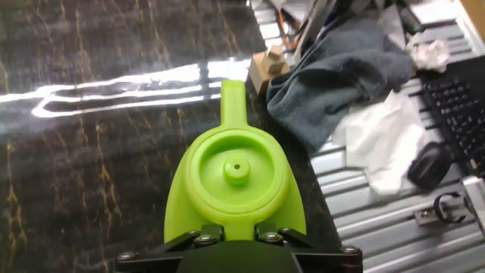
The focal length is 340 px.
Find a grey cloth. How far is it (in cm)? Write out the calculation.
Pixel: (354, 65)
Edge pixels: (311, 47), (353, 102)
Size in pixels = sqrt((353 - 311)**2 + (102 - 47)**2) = 69 px
True size ~ 14.0 cm
Distance = focal length * true size / size in pixels = 340 * 14.0 / 69 = 69.0 cm
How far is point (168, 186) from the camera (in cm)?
60.5
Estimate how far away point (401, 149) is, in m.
0.688
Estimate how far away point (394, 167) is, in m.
0.673
